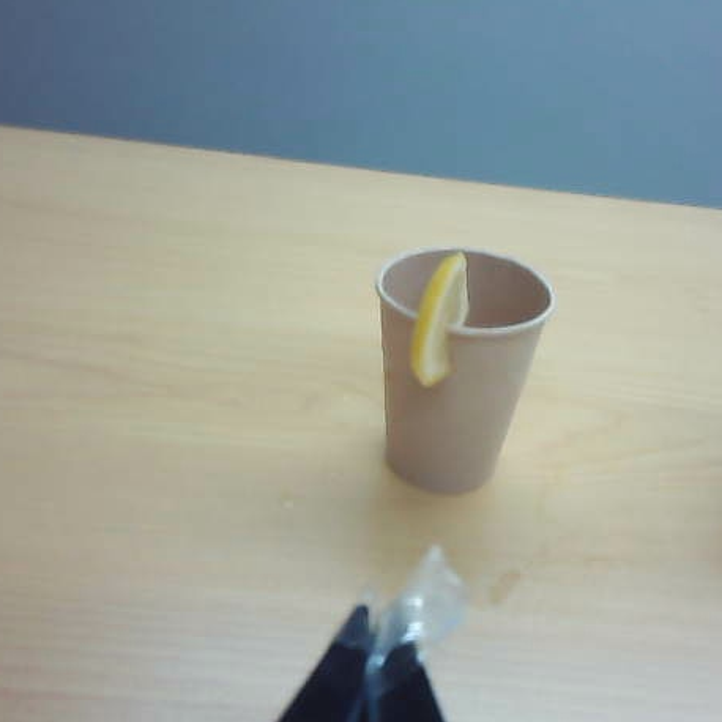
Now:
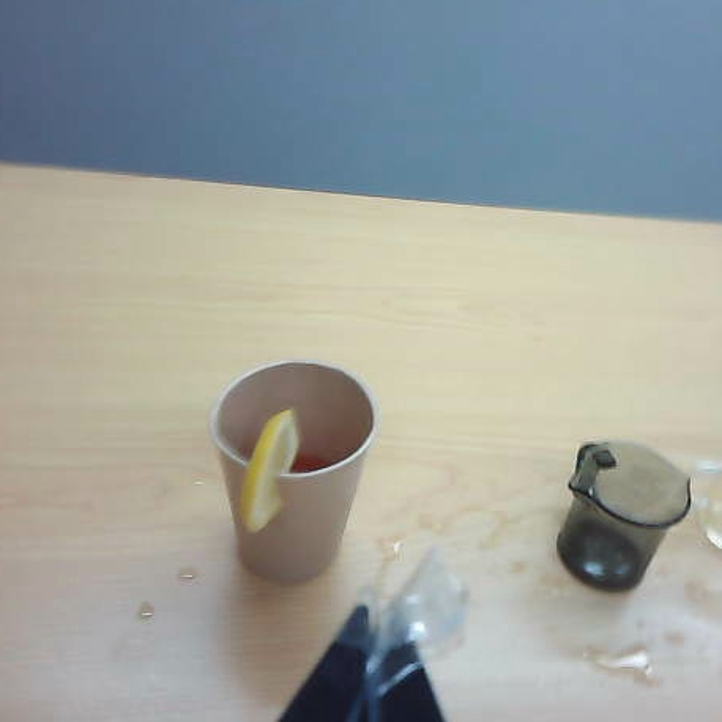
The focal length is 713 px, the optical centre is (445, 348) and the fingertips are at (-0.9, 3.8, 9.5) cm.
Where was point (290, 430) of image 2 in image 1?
[463, 279]
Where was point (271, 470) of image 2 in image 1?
[444, 318]
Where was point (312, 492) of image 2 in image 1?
[481, 367]
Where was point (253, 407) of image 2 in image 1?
[418, 281]
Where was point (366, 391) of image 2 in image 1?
[540, 278]
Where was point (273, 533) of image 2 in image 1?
[431, 420]
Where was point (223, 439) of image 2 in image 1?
[389, 293]
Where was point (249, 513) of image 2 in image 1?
[420, 364]
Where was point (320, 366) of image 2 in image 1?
[486, 255]
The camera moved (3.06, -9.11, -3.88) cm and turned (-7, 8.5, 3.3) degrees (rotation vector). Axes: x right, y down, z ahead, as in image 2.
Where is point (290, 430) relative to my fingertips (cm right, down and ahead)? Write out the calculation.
Match in image 1: (463, 279)
Lens distortion: small
Without the rotation = (463, 279) rotated by (7, -8.5, -3.3) degrees = (349, 191)
Shift in y = 191 - 430 = -239 px
Pixels from centre = 191 - 348 = -157 px
Depth = (focal length * move down - pixels from centre * move ahead) / shift = (713 * (-9.11) - (-157) * (-3.88)) / (-239) = (-6495.43 - 609.16) / (-239) = -7104.59 / (-239) = 29.7 cm
Right of the camera = (x - centre x) * depth / focal length = (290 - 445) * 29.7 / 713 = -6.5 cm
Down from the camera = (y - centre y) * depth / focal length = (430 - 348) * 29.7 / 713 = 3.4 cm
Offset = (right, down, depth) - fingertips = (-6.5, 3.4, 29.7) - (-0.9, 3.8, 9.5) = (-5.6, -0.4, 20.2) cm
If I closed now, would that point be between the fingertips? no
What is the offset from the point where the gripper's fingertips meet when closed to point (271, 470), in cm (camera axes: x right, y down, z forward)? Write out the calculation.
Match in image 1: (444, 318)
Lens distortion: small
Without the rotation = (444, 318) rotated by (7, -8.5, -3.3) degrees = (332, 232)
Shift in y = 232 - 470 = -238 px
Pixels from centre = 232 - 348 = -116 px
Depth = (focal length * move down - pixels from centre * move ahead) / shift = (713 * (-9.11) - (-116) * (-3.88)) / (-238) = (-6495.43 - 450.08) / (-238) = -6945.51 / (-238) = 29.2 cm
Right of the camera = (x - centre x) * depth / focal length = (271 - 445) * 29.2 / 713 = -7.1 cm
Down from the camera = (y - centre y) * depth / focal length = (470 - 348) * 29.2 / 713 = 5.0 cm
Offset = (right, down, depth) - fingertips = (-7.1, 5.0, 29.2) - (-0.9, 3.8, 9.5) = (-6.2, 1.2, 19.7) cm
If I closed now, would that point be between the fingertips? no
